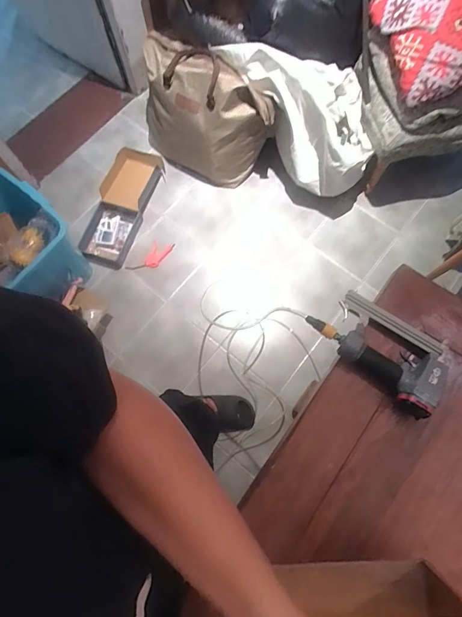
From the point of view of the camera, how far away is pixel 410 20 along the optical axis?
1.191 metres

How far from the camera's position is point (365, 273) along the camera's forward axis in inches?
61.57

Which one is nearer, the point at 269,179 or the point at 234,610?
the point at 234,610

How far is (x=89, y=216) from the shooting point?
1633 millimetres

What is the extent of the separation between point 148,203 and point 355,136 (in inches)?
36.38

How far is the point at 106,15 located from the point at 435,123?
1.246 meters

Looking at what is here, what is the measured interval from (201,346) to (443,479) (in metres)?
1.006

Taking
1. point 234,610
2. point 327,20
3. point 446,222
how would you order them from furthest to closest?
1. point 446,222
2. point 327,20
3. point 234,610

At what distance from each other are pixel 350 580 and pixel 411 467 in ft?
0.714

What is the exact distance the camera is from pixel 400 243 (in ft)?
5.000

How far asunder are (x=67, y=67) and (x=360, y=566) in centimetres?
255.0

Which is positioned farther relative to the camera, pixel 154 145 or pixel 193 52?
pixel 154 145

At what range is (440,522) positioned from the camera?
0.642 meters

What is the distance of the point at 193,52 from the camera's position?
137.9cm

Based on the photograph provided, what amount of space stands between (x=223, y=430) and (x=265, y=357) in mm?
326

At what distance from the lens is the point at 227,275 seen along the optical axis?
1581 millimetres

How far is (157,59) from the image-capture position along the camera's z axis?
151.6 cm

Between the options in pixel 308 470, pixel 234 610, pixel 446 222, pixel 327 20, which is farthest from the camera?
pixel 446 222

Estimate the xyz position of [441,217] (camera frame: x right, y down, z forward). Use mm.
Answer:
(934, -401, 1623)

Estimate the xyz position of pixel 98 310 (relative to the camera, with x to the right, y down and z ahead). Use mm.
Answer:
(-541, 9, 1495)

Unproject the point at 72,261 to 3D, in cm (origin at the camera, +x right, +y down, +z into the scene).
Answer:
(-64.0, -19.1, 147.9)

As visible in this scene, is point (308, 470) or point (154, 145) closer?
point (308, 470)

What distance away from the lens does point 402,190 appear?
1.608m
